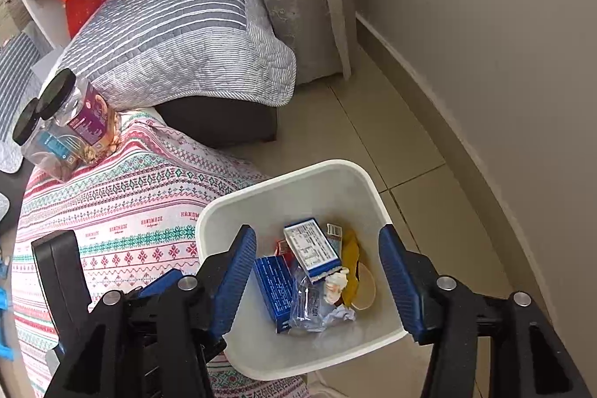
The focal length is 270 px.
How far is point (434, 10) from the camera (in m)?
0.438
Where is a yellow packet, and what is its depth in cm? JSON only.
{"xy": [352, 255], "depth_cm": 42.5}
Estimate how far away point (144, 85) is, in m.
0.383
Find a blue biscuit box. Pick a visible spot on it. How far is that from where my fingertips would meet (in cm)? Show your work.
Where the fingertips would meet: at (321, 238), depth ≈ 12.9 cm
Blue biscuit box: at (312, 244), depth ≈ 40.0 cm
Forward = object depth - fingertip depth = 40.0 - 12.9 = 27.1 cm
Right of the fingertips ≈ -1.0 cm
Down from the fingertips ≈ 8.6 cm
Distance = sqrt(forward^2 + right^2 + down^2) = sqrt(27.1^2 + (-1.0)^2 + 8.6^2) = 28.4 cm
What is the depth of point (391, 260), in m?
0.097
